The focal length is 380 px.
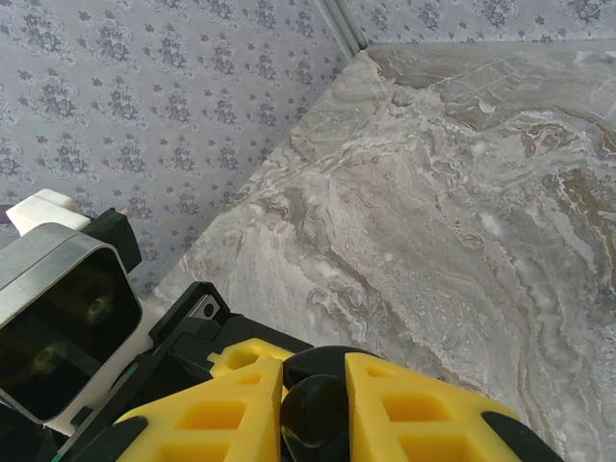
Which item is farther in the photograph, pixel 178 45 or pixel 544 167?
pixel 178 45

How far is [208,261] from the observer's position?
24.82 inches

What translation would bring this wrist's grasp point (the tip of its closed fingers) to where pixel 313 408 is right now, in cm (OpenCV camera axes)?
(0.0, 0.4, -1.0)

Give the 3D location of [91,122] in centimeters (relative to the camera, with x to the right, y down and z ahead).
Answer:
(-33.6, -16.8, 57.5)

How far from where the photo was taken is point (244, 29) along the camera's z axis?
0.659 metres

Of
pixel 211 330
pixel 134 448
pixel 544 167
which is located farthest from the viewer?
pixel 544 167

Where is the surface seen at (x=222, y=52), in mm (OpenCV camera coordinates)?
(-151, -312, 651)

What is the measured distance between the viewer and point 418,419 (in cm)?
7.2

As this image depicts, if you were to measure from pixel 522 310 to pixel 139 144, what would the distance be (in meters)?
0.598

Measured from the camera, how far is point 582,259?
0.324 metres

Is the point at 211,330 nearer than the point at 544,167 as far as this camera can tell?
Yes

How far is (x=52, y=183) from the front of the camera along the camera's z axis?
57.3cm

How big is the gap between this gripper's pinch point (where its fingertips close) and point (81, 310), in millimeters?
72

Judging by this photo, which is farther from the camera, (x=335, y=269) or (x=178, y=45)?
(x=178, y=45)

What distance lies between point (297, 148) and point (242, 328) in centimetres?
55.4

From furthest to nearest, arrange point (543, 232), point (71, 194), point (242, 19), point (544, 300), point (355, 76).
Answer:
point (355, 76), point (242, 19), point (71, 194), point (543, 232), point (544, 300)

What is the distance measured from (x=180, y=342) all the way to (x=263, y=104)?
65.1cm

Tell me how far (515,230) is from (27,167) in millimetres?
651

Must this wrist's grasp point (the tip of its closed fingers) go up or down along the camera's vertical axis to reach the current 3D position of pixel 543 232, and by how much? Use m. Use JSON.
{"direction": "up", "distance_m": 0.034}

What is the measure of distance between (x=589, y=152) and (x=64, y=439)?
0.467m

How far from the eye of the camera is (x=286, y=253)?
0.536m

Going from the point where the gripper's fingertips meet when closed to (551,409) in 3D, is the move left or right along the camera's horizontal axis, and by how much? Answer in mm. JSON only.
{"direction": "right", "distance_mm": 181}

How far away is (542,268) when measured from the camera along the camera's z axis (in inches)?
13.31

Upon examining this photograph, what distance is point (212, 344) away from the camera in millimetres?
144

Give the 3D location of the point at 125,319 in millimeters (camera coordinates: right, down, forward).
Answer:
(-64, 30, 129)

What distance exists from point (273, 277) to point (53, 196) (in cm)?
39.7

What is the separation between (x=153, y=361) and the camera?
0.471ft
